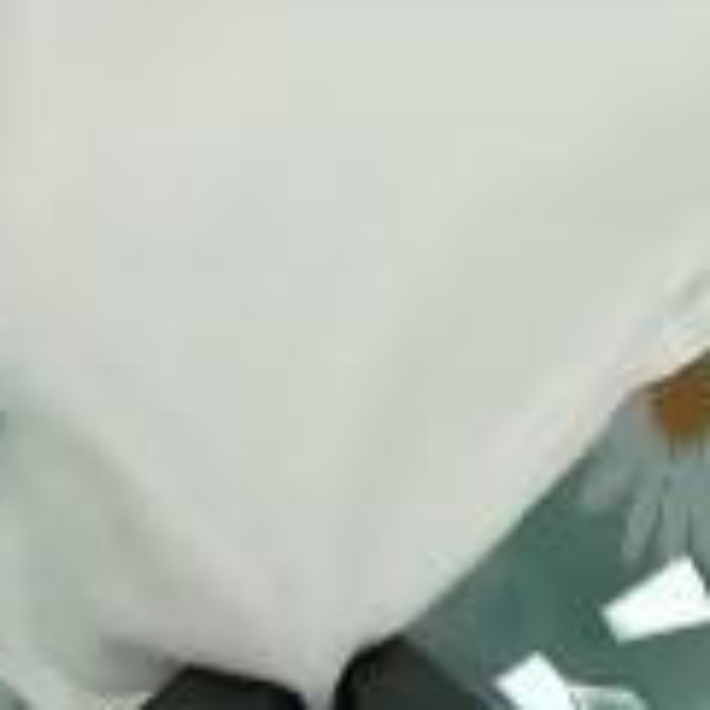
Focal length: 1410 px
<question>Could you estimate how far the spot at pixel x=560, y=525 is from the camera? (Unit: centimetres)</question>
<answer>Approximately 49.6cm</answer>
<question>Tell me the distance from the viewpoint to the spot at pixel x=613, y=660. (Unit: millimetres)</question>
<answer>Approximately 513mm</answer>
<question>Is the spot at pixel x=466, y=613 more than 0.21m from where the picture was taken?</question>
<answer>Yep</answer>
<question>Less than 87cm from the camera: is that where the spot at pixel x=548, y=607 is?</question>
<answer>Yep</answer>
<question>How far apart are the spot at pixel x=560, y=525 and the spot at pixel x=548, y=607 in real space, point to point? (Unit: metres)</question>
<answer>Approximately 0.029m</answer>
